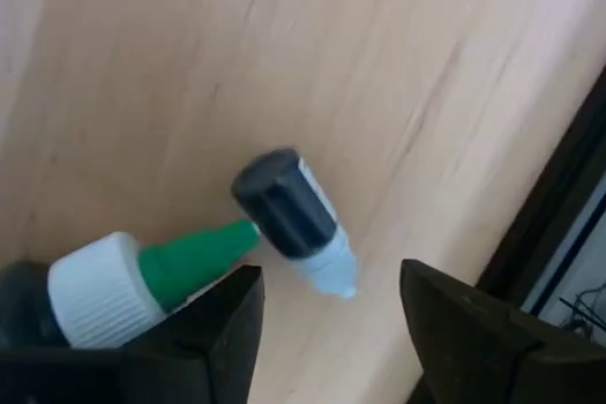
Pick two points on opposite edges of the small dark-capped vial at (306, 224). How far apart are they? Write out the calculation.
Real span ~ 1.6 cm
Opposite edges: (276, 249), (331, 206)
Apparent span = sqrt((331 - 276)**2 + (249 - 206)**2) = 70 px
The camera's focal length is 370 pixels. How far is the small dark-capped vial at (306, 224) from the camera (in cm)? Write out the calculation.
Distance = focal length * real span / apparent span = 370 * 1.6 / 70 = 8.5 cm
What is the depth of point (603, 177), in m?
0.130
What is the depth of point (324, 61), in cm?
9.4
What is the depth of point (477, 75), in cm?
11.5
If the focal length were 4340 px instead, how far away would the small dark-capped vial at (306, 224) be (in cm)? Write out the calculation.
Distance = focal length * real span / apparent span = 4340 * 1.6 / 70 = 99.2 cm
